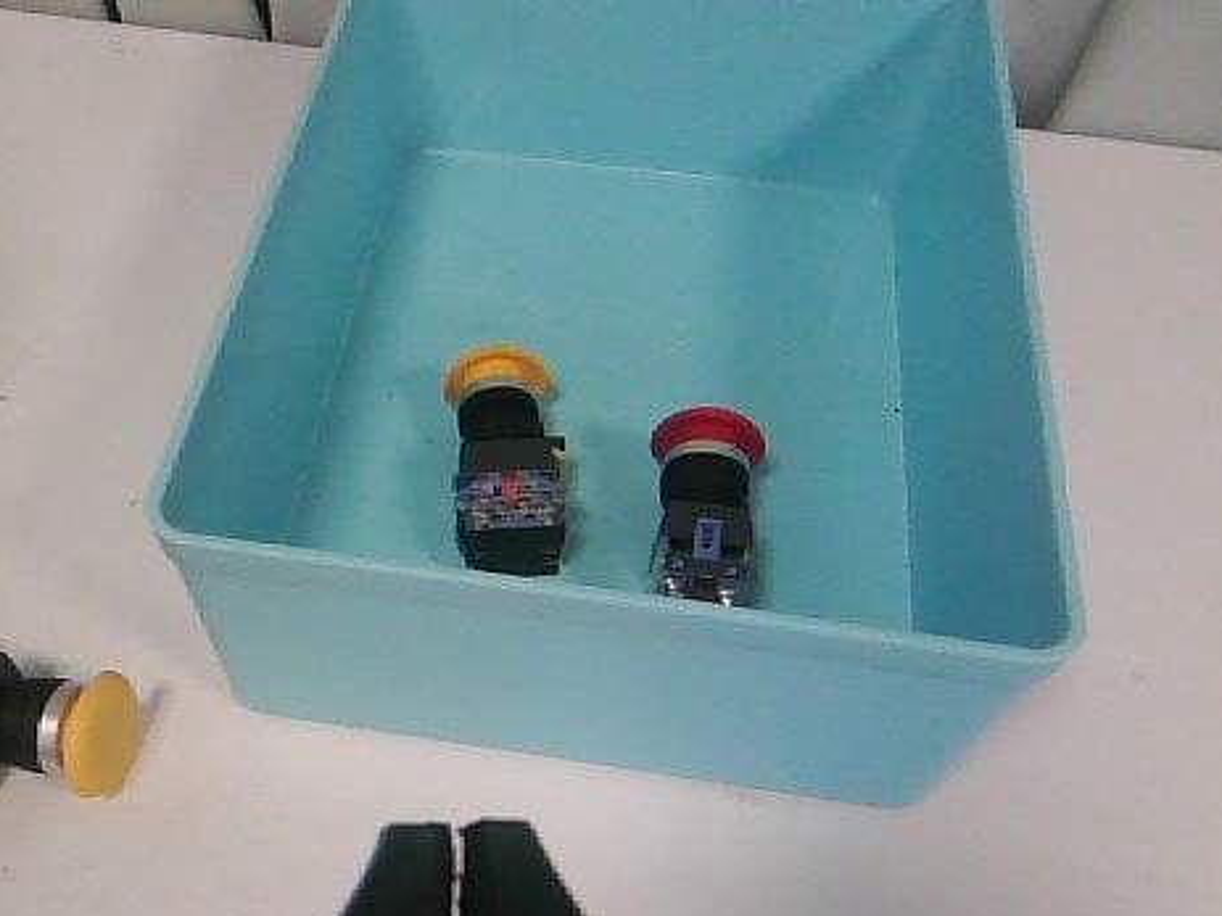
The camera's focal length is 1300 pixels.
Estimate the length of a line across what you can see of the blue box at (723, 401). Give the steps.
True span: about 23.7 cm
Edges: (191, 401), (1049, 401)
Apparent span = 1049 - 191 = 858 px
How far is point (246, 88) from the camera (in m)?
0.603
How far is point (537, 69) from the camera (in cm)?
53.4
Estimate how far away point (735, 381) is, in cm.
49.9
